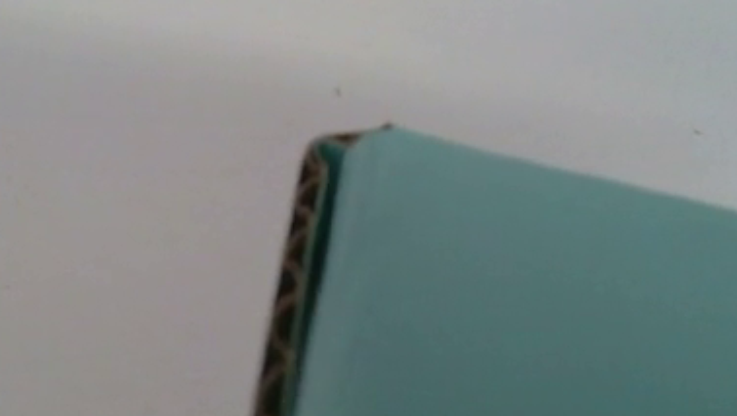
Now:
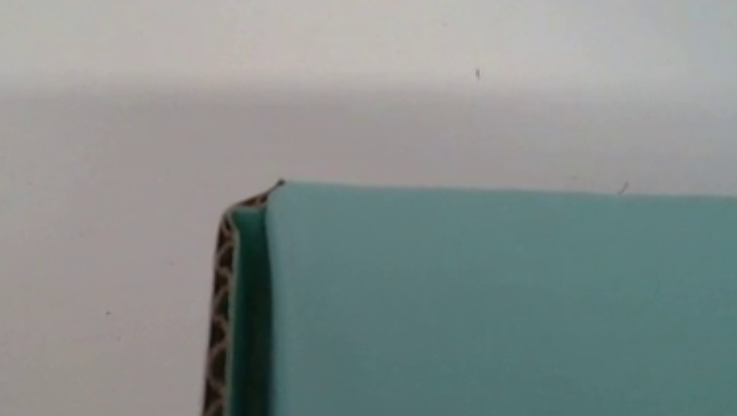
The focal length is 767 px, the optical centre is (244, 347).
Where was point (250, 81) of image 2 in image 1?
[106, 91]
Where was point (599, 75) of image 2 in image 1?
[455, 106]
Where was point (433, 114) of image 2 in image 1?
[296, 138]
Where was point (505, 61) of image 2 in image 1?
[368, 86]
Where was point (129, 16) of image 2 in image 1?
out of view
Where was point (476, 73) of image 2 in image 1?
[340, 97]
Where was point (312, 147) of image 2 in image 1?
[171, 168]
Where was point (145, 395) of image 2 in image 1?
out of view
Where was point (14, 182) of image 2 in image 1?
out of view
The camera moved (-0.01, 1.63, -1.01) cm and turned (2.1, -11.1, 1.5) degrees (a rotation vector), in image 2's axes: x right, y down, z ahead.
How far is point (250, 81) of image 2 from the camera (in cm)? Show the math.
Same point in image 1: (106, 91)
Lens distortion: small
With the camera's turn undone = (106, 91) rotated by (-2.1, 11.1, -1.5) degrees = (251, 128)
Disparity in y = 128 - 81 = 47 px
Pixels from centre = 128 - 347 = -219 px
Depth = (focal length * move down - pixels from centre * move ahead) / disparity = (767 * 1.63 - (-219) * (-1.01)) / 47 = (1250.21 - 221.19) / 47 = 1029.02 / 47 = 21.9 cm
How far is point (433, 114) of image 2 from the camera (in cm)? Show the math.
Same point in image 1: (296, 138)
Lens distortion: small
With the camera's turn undone = (296, 138) rotated by (-2.1, 11.1, -1.5) degrees = (443, 159)
Disparity in y = 159 - 114 = 45 px
Pixels from centre = 159 - 347 = -188 px
Depth = (focal length * move down - pixels from centre * move ahead) / disparity = (767 * 1.63 - (-188) * (-1.01)) / 45 = (1250.21 - 189.88) / 45 = 1060.33 / 45 = 23.6 cm
